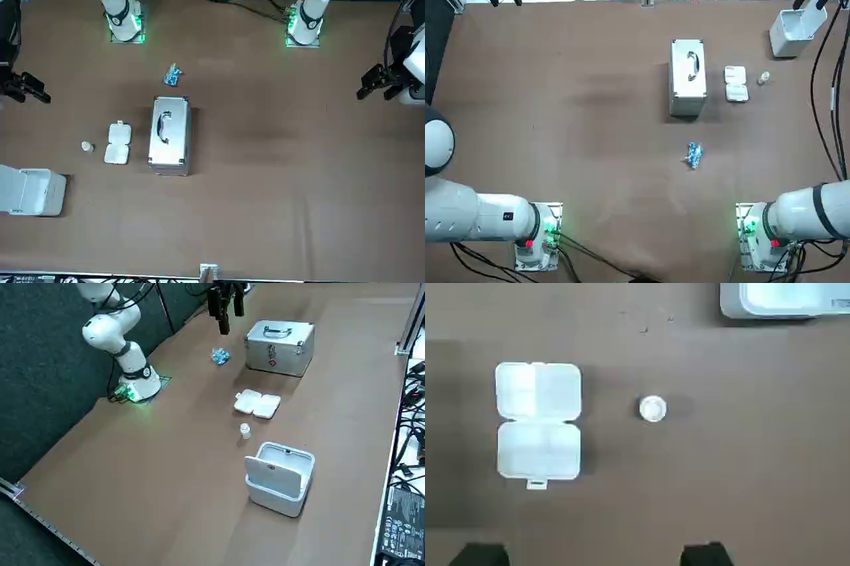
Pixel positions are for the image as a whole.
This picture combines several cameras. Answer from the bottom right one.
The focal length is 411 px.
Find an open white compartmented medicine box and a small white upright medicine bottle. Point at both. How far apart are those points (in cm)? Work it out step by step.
Open white compartmented medicine box: at (539, 420), depth ≈ 54.1 cm
Small white upright medicine bottle: at (653, 409), depth ≈ 50.7 cm
Gap across the image ≈ 14.9 cm
Depth gap = 54.1 - 50.7 = 3.4 cm
Straight-line distance = √(gap across the image² + depth gap²) = √(14.9² + 3.4²) = 15.3 cm
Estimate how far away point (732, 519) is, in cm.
57.6
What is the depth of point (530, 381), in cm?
53.0
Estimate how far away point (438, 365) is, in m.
0.543
